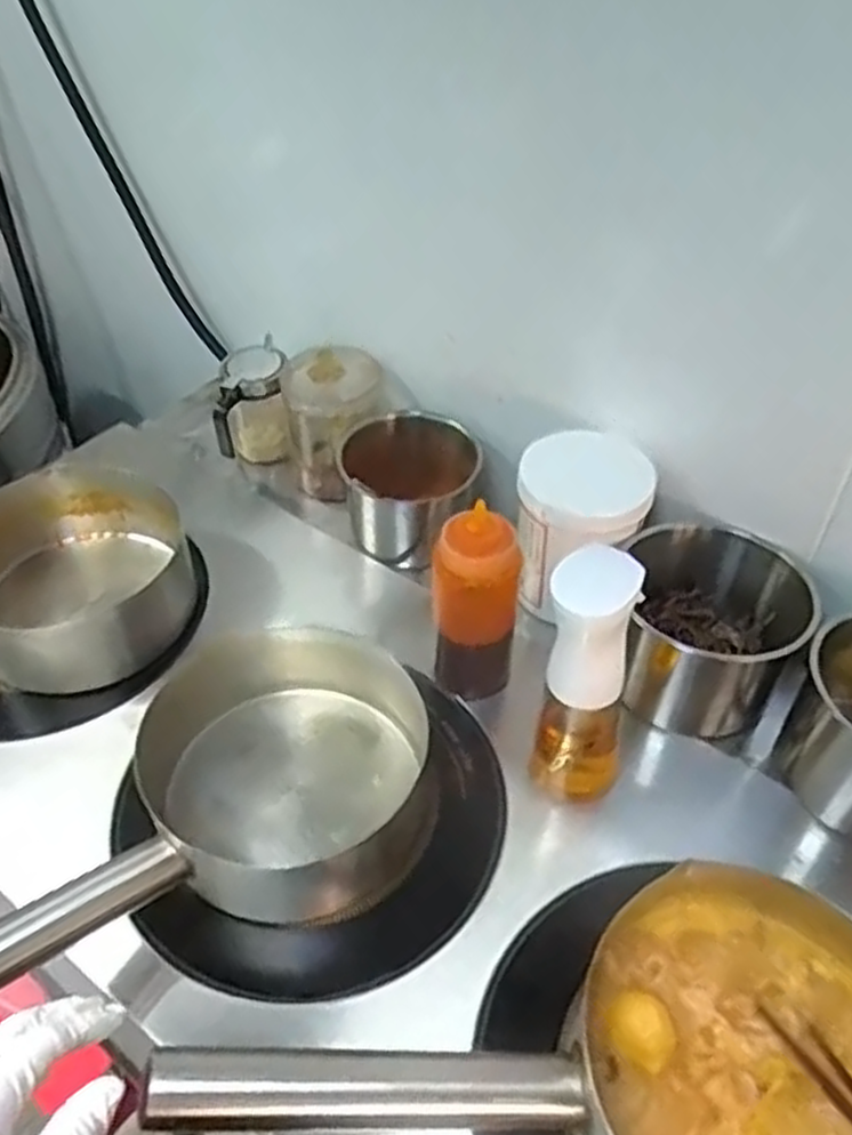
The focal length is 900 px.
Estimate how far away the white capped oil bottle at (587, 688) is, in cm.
63.0
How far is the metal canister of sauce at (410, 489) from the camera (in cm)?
87.7
